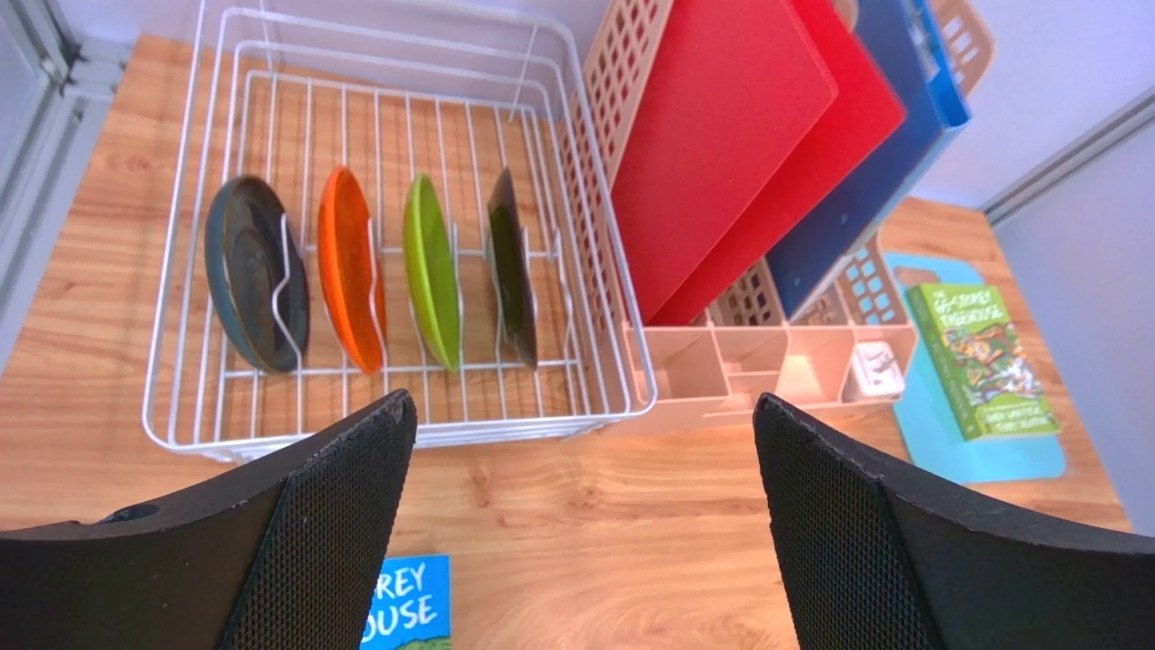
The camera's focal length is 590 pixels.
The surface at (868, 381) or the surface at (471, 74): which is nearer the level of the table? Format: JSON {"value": "surface at (471, 74)"}
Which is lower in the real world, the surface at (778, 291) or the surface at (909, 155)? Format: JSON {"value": "surface at (778, 291)"}
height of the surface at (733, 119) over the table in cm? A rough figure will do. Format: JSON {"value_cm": 25}
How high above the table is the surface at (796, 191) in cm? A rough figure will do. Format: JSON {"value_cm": 24}
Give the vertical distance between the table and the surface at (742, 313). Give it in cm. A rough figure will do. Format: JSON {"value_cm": 3}
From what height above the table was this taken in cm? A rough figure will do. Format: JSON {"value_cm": 47}
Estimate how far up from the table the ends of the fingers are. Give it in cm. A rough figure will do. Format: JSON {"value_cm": 33}
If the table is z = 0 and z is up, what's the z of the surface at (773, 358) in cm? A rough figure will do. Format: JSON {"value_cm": 6}
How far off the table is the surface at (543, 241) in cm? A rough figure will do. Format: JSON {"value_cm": 0}
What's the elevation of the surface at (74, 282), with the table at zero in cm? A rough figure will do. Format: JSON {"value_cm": 0}
